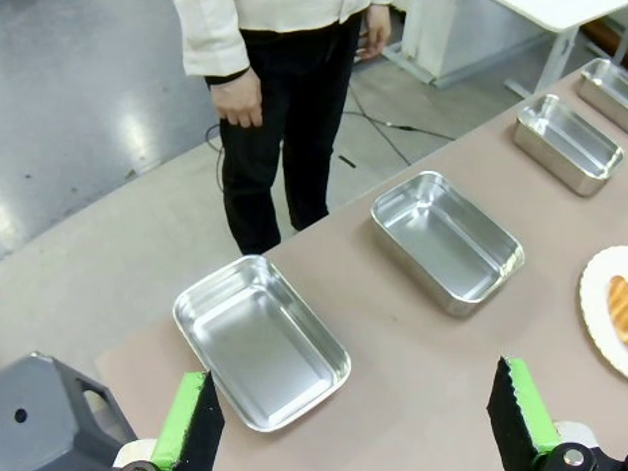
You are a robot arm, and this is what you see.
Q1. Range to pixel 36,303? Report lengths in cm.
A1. 156.4 cm or so.

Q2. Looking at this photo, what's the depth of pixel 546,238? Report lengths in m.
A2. I'd say 0.656 m.

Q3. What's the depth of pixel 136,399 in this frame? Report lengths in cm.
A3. Pixel 136,399 sits about 50.3 cm away.

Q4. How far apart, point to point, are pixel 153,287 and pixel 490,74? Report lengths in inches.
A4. Roughly 77.8 in in a straight line.

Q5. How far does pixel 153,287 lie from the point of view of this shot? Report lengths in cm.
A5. 163.0 cm, roughly.

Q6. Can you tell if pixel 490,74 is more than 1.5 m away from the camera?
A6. Yep

